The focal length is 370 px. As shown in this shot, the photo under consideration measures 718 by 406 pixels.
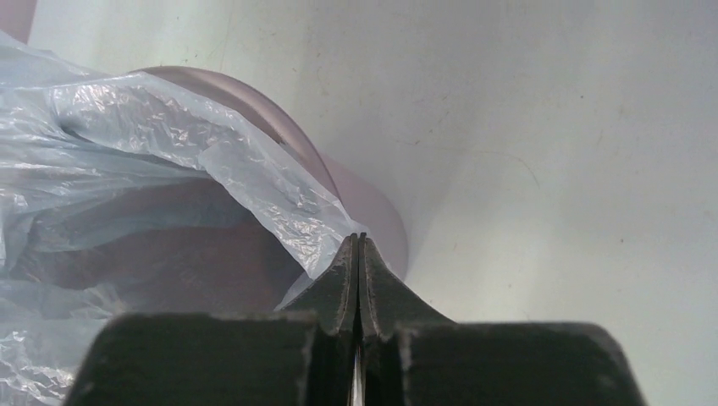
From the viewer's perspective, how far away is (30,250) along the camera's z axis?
241 mm

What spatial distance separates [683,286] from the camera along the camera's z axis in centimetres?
34.2

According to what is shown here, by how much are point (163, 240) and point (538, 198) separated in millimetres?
352

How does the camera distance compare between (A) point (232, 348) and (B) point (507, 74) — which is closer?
(A) point (232, 348)

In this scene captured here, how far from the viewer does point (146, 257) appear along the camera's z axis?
257mm

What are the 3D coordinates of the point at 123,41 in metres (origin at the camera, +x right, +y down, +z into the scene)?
(-0.386, -0.262, 0.583)

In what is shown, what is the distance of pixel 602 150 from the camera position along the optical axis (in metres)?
0.368

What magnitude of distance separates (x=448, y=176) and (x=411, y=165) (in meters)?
0.044

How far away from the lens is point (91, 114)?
0.684ft

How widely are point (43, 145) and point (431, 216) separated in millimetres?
342

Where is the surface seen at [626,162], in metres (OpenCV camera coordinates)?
(0.264, -0.040, 0.361)

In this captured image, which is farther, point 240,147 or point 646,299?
point 646,299

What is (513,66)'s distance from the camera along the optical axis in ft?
1.308

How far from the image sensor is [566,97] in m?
0.381

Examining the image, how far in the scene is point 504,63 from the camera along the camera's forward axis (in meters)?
0.402

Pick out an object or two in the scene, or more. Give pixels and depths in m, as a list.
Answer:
- bin [377,207]: 0.437 m

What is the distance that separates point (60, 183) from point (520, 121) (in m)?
0.407

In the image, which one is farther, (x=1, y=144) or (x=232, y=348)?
(x=1, y=144)
